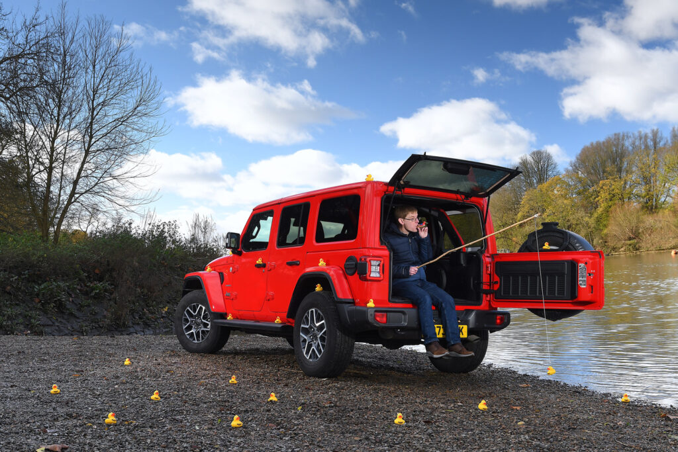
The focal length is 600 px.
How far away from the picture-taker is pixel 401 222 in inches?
247

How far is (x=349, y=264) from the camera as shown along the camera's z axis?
594 centimetres

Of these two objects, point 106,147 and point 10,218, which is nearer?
point 10,218

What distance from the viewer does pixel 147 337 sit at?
1107 cm

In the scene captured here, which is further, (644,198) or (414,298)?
(644,198)

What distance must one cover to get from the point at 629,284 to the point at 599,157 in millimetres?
41590

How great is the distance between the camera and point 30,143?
690 inches

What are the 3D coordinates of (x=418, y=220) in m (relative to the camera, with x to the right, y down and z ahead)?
(0.89, -0.07, 6.70)

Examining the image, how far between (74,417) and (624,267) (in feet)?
123

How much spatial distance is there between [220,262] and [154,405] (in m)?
3.51

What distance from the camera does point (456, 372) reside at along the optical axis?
7.40 m

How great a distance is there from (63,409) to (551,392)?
185 inches

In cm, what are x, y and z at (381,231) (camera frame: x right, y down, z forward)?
(43, 5, 605)

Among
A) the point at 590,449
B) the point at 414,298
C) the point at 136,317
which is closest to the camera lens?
the point at 590,449

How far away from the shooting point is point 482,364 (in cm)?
856

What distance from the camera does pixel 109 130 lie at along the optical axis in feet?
63.6

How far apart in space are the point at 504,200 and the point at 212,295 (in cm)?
5859

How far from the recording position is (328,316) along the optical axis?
6043 millimetres

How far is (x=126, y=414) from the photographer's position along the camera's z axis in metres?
4.70

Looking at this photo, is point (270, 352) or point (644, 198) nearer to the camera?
point (270, 352)

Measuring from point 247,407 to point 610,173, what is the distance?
62.0m

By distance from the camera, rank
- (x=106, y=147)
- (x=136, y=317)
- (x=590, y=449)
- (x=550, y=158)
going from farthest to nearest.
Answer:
1. (x=550, y=158)
2. (x=106, y=147)
3. (x=136, y=317)
4. (x=590, y=449)

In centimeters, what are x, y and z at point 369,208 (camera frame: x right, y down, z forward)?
(30, -17, 599)
